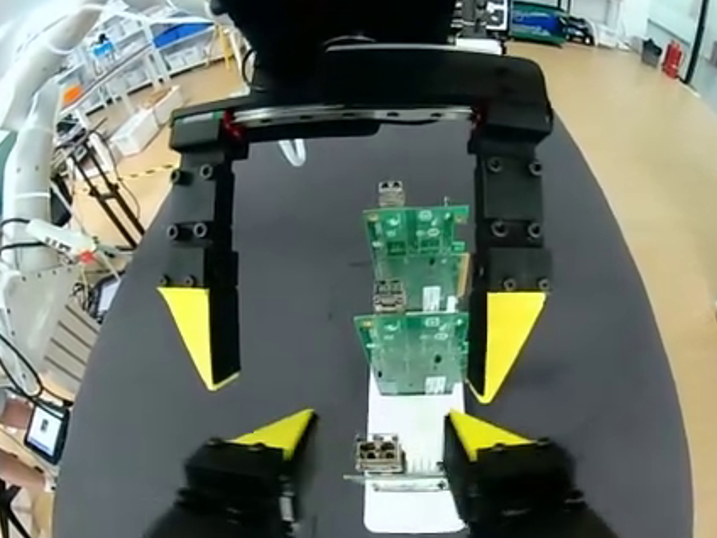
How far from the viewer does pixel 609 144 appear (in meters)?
1.591

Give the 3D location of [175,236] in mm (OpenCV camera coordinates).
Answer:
(-65, -12, 115)

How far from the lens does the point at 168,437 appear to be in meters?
0.294

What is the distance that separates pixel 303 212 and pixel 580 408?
0.385 m

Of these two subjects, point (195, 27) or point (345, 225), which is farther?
point (195, 27)

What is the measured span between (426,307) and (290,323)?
14.2 centimetres

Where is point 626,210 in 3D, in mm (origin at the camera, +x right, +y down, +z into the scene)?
(1207, -287, 1283)

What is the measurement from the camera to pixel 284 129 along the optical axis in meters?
0.128

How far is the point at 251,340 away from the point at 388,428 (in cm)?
16.6

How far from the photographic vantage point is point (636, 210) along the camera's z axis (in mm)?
1272

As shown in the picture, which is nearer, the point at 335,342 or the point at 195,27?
the point at 335,342

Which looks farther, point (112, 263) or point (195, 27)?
point (195, 27)

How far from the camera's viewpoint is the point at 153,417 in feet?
1.017

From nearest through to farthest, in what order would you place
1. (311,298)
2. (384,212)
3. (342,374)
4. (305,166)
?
(384,212), (342,374), (311,298), (305,166)

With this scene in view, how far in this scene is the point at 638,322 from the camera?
0.908 ft

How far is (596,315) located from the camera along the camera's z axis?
294mm

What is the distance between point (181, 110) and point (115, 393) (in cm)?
37.1

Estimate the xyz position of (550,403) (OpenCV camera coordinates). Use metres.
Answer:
(0.160, 0.113, 0.255)

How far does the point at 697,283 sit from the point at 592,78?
80.95 inches

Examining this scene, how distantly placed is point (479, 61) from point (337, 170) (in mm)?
418

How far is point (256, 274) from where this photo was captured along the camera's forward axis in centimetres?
40.5

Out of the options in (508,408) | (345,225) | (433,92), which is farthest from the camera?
(345,225)

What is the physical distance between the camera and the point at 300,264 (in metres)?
0.402
